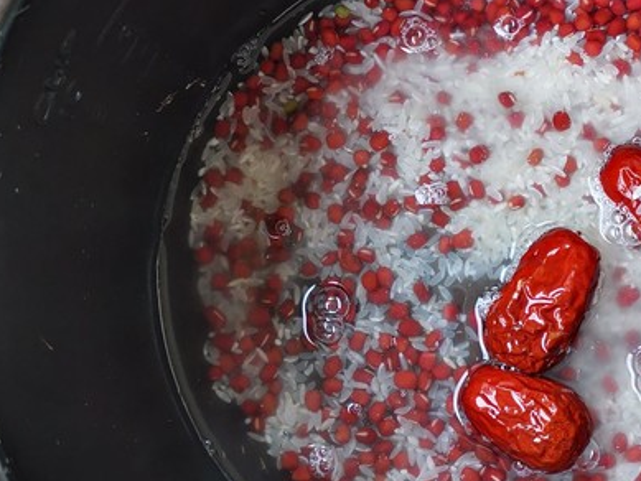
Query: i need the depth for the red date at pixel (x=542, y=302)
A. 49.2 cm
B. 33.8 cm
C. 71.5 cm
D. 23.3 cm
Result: A.
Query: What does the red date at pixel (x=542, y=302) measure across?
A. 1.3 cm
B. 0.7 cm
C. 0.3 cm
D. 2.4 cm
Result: D.
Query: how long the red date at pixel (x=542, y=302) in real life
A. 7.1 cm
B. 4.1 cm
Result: B.
